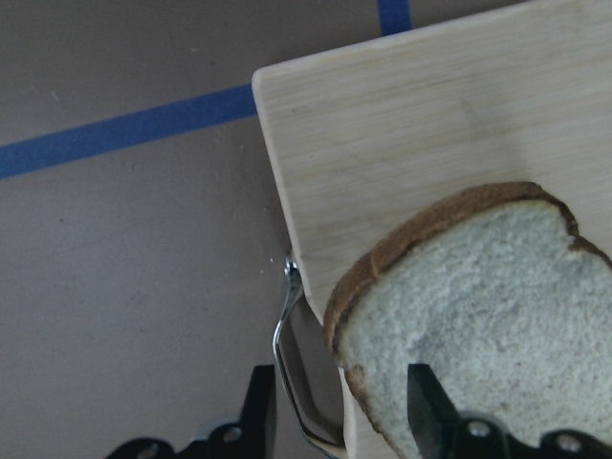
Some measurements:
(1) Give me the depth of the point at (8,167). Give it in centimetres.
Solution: 14.4 centimetres
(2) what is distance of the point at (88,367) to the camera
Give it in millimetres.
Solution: 175 millimetres
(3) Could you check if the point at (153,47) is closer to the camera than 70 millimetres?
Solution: no
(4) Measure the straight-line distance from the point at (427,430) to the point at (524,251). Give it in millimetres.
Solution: 65 millimetres
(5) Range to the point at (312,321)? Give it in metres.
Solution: 0.179 metres
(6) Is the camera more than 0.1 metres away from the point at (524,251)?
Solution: yes
